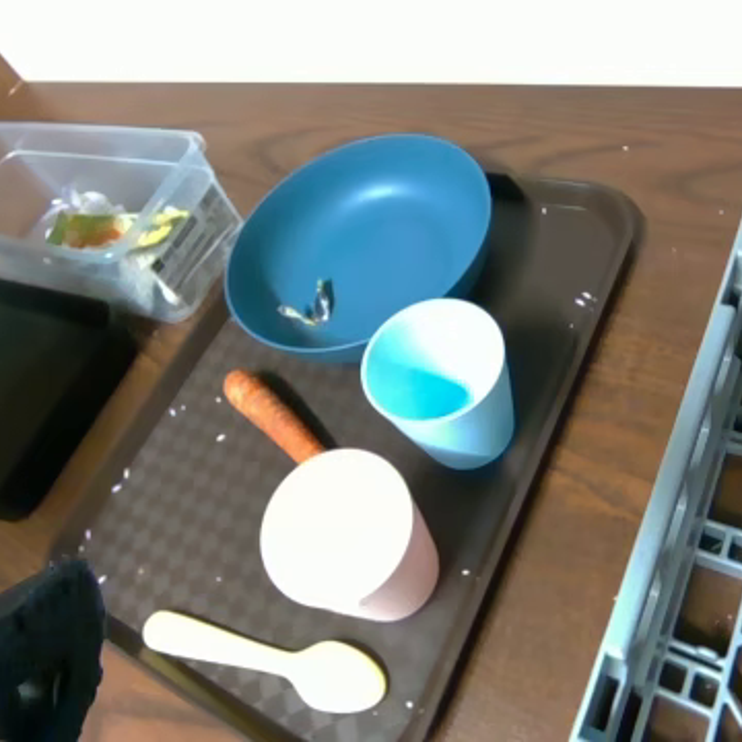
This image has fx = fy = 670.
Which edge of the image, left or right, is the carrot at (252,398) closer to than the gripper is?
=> Left.
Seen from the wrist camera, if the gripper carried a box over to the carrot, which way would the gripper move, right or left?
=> Left.
